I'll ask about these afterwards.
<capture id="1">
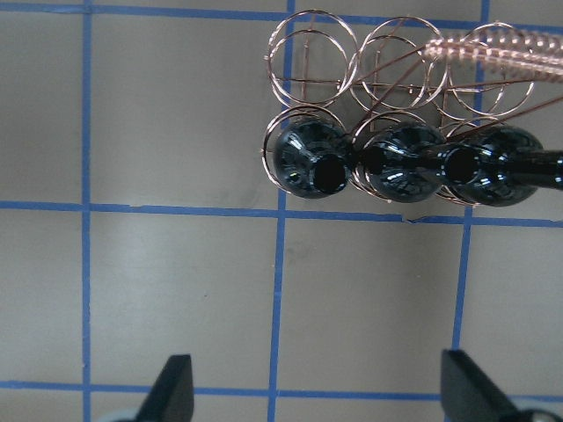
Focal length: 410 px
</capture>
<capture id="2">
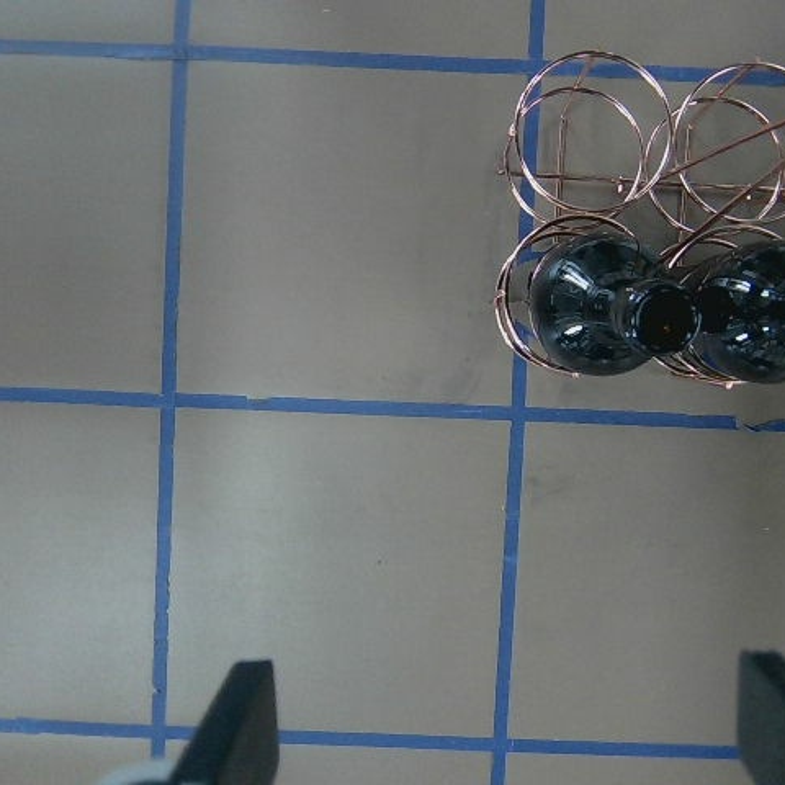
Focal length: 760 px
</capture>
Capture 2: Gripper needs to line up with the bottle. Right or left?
right
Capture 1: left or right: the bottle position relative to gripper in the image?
right
